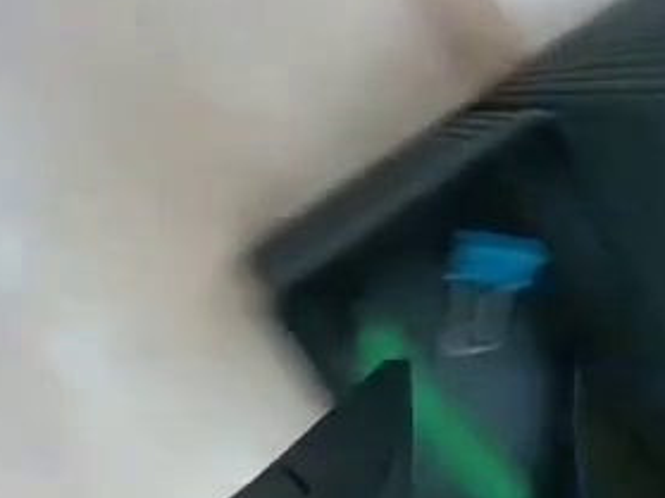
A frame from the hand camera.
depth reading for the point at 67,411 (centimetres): 14.7
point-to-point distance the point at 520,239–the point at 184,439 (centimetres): 7.5
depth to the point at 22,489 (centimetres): 14.8
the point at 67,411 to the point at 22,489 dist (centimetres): 1.7
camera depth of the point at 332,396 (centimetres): 15.3
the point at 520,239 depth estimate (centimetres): 15.1
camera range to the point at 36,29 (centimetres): 13.6
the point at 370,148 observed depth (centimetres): 14.8
